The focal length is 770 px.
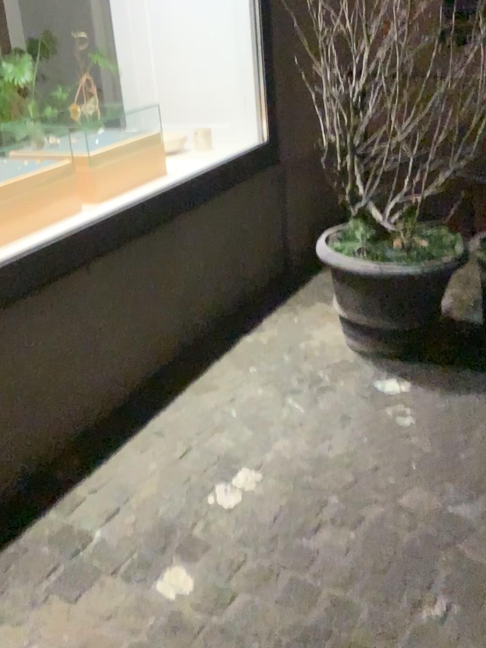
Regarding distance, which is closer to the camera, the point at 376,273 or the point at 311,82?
the point at 376,273

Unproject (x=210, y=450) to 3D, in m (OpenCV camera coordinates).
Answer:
(-0.10, 0.39, 2.40)

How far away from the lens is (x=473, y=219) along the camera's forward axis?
353 centimetres

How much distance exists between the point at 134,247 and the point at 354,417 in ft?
3.10

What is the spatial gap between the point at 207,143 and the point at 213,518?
6.57 feet

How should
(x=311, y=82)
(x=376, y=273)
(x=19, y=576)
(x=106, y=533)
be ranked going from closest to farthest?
(x=19, y=576) < (x=106, y=533) < (x=376, y=273) < (x=311, y=82)

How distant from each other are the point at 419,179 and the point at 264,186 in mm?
776

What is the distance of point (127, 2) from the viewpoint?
3588 mm

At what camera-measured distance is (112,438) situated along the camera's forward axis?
100.0 inches

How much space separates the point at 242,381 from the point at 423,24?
1.38 meters

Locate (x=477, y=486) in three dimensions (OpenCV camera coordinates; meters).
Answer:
(0.67, 0.46, 2.26)

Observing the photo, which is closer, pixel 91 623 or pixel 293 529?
pixel 91 623

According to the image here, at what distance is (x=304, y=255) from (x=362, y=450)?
1632 millimetres

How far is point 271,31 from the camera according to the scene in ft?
11.8

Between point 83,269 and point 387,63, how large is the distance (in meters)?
1.32

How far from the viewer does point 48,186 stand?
256 centimetres

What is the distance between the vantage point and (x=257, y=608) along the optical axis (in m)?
1.83

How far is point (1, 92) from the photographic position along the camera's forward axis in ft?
10.8

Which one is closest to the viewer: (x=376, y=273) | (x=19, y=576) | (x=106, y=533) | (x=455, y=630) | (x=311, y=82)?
(x=455, y=630)

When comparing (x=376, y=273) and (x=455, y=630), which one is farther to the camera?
(x=376, y=273)

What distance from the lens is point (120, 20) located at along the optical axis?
363cm

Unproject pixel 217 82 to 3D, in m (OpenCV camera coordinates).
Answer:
(-0.12, -1.12, 3.52)

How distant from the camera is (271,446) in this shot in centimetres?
242
